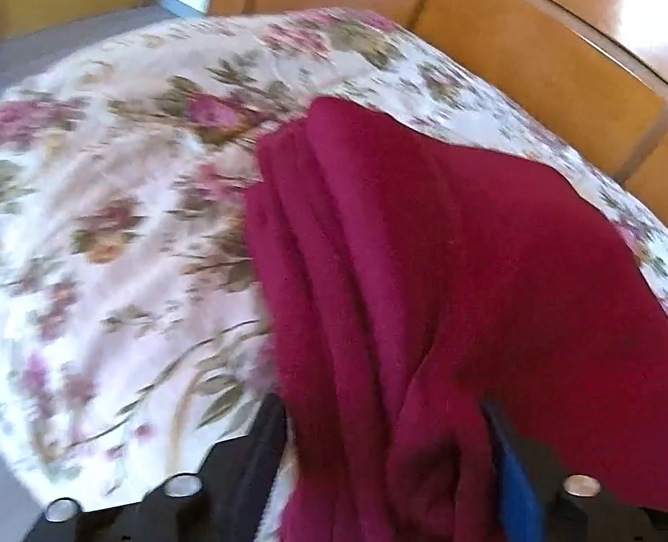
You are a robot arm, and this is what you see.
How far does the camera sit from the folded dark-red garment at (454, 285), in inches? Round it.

It's 5 in away.

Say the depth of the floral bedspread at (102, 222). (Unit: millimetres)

The camera is 189 mm from the floral bedspread at (102, 222).

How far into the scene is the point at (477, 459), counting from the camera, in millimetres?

Looks like 90 mm.

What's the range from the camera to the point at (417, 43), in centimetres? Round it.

It's 44 cm away.

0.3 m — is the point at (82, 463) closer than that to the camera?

yep

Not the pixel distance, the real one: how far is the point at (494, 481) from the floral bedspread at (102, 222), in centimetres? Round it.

Close to 20 cm.

